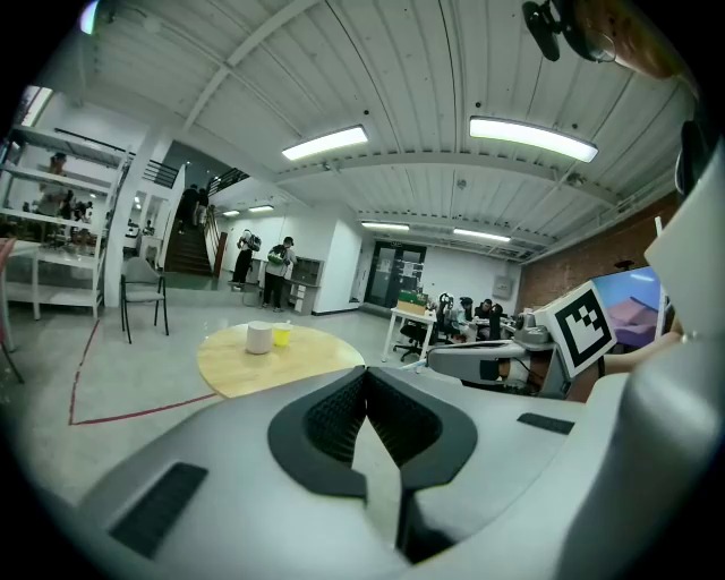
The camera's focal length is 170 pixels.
**Where in the image do you see any table, and how far from the camera (in m)? Don't guess: give 'NOT_FOUND' if it isn't shown.**
296,360, 0.56 m

**quick check: the spot at 241,154 or the spot at 485,225 closer to cam?**
The spot at 241,154

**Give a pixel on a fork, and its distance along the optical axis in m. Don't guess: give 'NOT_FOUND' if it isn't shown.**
NOT_FOUND

